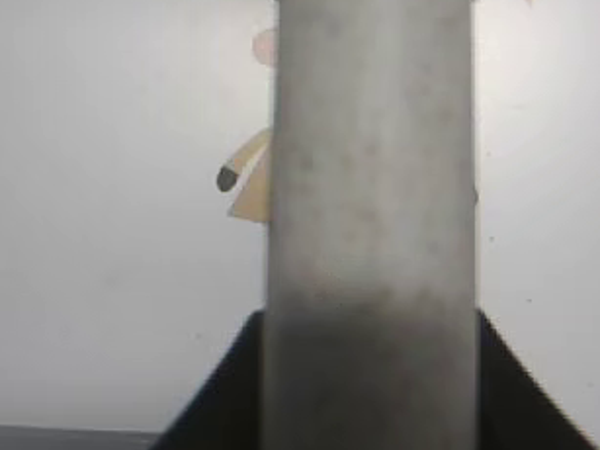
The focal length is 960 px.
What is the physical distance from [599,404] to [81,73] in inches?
6.34

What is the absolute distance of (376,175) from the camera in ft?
0.277

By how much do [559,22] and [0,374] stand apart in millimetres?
172

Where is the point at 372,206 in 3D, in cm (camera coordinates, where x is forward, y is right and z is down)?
(8.4, 0.6, -0.2)

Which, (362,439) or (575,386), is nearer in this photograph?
(362,439)

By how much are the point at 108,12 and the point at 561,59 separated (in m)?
0.121

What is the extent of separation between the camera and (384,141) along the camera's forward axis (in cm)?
8.5

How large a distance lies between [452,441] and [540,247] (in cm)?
17.1

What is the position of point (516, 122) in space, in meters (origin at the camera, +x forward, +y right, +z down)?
(0.250, 0.058, -0.027)

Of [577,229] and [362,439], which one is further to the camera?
[577,229]

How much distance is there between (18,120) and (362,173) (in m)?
0.190

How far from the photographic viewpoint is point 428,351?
0.085m

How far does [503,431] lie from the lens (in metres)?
0.088

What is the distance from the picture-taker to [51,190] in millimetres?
256

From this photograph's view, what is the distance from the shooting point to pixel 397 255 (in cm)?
8.4

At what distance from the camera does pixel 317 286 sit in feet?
0.281

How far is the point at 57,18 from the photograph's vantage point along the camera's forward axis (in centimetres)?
25.6

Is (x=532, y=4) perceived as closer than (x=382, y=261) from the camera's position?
No

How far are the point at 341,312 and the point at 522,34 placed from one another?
184 millimetres

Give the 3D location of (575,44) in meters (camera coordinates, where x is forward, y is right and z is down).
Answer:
(0.250, 0.074, -0.048)

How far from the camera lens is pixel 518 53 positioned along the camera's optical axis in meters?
0.251
